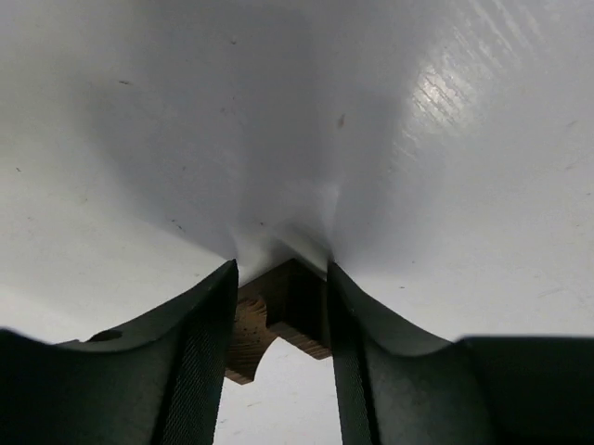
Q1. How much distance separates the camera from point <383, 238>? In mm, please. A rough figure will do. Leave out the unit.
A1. 134

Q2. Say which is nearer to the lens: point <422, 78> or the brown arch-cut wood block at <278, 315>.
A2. point <422, 78>

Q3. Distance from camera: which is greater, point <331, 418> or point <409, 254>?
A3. point <331, 418>

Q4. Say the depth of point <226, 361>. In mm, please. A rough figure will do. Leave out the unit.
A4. 131

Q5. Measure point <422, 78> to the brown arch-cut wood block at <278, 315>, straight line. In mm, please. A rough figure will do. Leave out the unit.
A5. 89

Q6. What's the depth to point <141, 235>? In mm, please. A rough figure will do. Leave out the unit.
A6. 150

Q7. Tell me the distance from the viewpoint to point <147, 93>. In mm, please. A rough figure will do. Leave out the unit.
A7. 105

